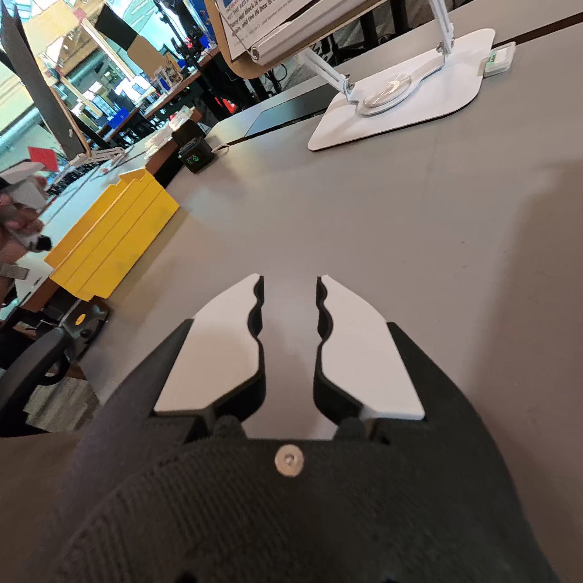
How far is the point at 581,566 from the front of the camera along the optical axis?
4.01 inches

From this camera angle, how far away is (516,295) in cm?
16.0

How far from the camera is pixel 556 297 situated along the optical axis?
5.87 inches

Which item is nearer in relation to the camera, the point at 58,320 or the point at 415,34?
the point at 415,34

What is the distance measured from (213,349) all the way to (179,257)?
418 millimetres

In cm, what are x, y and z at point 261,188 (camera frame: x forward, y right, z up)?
(42.4, -5.2, 17.9)

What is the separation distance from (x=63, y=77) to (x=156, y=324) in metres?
6.354

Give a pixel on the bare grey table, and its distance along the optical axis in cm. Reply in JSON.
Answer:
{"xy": [410, 252], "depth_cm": 21.5}

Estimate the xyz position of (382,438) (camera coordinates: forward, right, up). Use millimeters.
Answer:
(62, 23, -37)

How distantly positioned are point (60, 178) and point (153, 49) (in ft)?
13.180

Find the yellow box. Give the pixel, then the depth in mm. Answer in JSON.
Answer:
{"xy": [110, 240], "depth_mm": 498}

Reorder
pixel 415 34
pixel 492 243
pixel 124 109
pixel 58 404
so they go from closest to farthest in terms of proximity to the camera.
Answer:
pixel 492 243 < pixel 415 34 < pixel 58 404 < pixel 124 109

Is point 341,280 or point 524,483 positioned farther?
point 341,280

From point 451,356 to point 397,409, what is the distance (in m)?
0.125

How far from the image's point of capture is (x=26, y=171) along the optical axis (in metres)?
0.376

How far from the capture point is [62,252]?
596 mm

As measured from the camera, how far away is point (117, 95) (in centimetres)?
383.3

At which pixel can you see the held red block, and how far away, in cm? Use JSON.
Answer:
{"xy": [44, 159], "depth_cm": 39.9}

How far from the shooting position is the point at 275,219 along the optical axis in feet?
1.155

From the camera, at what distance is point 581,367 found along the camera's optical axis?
0.426ft
